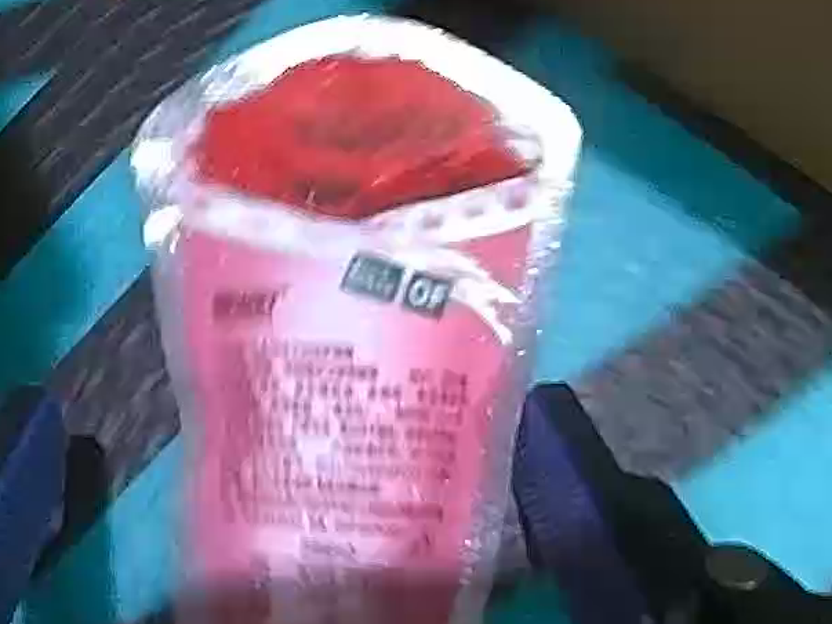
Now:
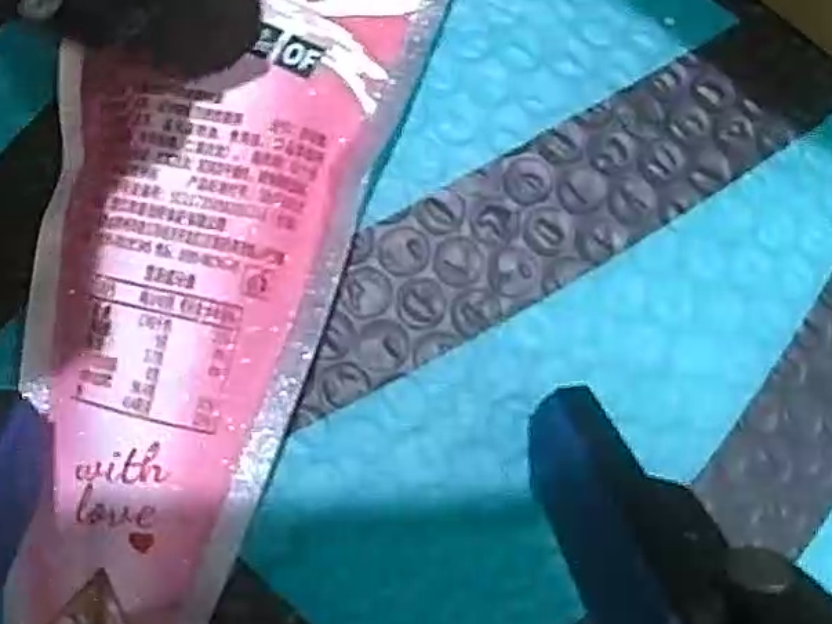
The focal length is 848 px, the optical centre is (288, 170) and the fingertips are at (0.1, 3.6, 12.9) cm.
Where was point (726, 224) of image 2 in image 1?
[791, 448]
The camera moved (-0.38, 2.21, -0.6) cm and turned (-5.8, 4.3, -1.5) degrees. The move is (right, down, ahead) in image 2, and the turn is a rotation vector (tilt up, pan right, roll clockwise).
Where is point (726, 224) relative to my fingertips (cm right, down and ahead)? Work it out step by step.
In image 1: (791, 448)
Lens distortion: too large to triangulate
Depth ≈ 12.2 cm
Right of the camera ≈ 7.0 cm
Down from the camera ≈ 0.9 cm
From the fingertips = (right, down, depth) − fingertips = (7.0, 0.9, 12.2) − (0.1, 3.6, 12.9) = (6.9, -2.7, -0.7) cm
Between the fingers? no
